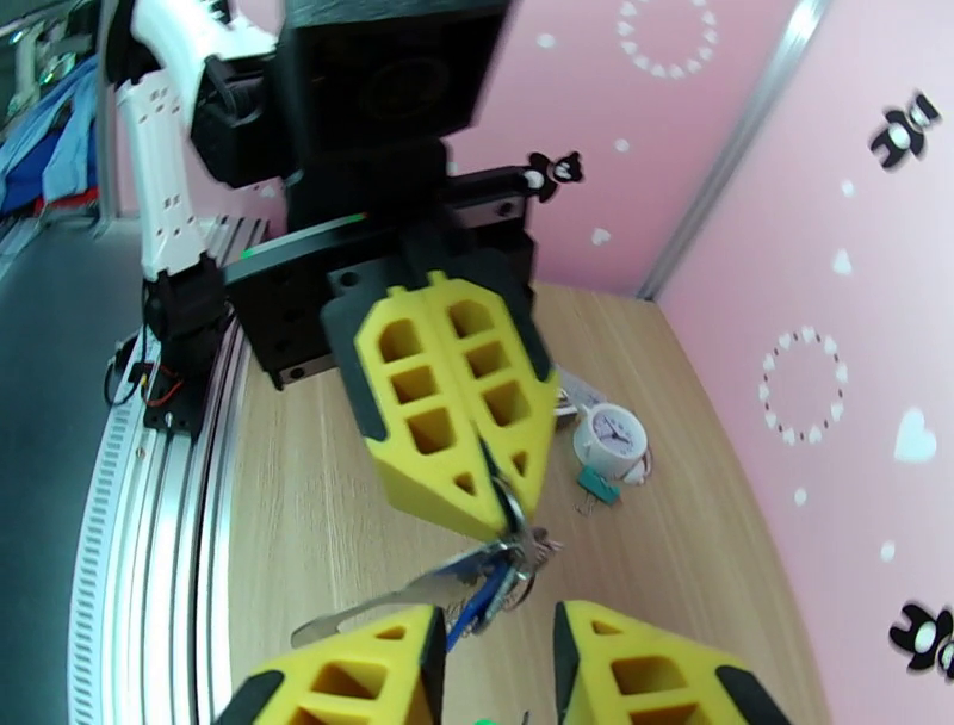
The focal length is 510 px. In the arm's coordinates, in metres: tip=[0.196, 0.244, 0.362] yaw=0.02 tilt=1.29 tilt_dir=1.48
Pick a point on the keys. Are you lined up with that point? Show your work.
Keys: pixel (516, 558)
Going straight down, the gripper lands at: (348, 721)
Gap right in the image ≈ 0.007 m
Gap up in the image ≈ 0.021 m
Image right, in the arm's axes = (cos(yaw), sin(yaw)) = (cos(0.02), sin(0.02)) = (1.000, 0.020)
Image up, in the arm's axes = (-sin(yaw), cos(yaw)) = (-0.020, 1.000)
Move = gap right × image right + gap up × image up = 0.007 × (1.000, 0.020) + 0.021 × (-0.020, 1.000) = (0.007, 0.021) m
Target = tip + move = (0.196, 0.244) + (0.007, 0.021) = (0.203, 0.265) m
Distance to move = √(0.007² + 0.021²) = 0.022 m
Lined up (within 0.02 m)? 0.022 ≥ 0.02, so no
